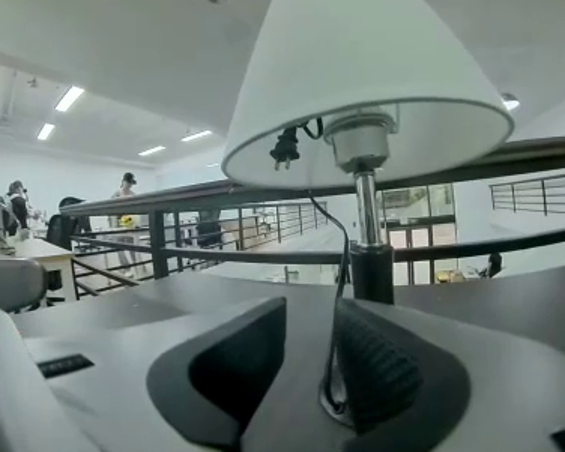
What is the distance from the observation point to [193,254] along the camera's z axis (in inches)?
30.97

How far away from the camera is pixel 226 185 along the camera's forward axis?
670 mm

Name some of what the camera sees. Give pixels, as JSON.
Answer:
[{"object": "thin metal stem", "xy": [365, 230]}]

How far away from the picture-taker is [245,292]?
504 millimetres

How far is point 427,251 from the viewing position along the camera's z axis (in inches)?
19.04

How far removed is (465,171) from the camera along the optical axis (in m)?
0.388

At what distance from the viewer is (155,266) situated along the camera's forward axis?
877 millimetres
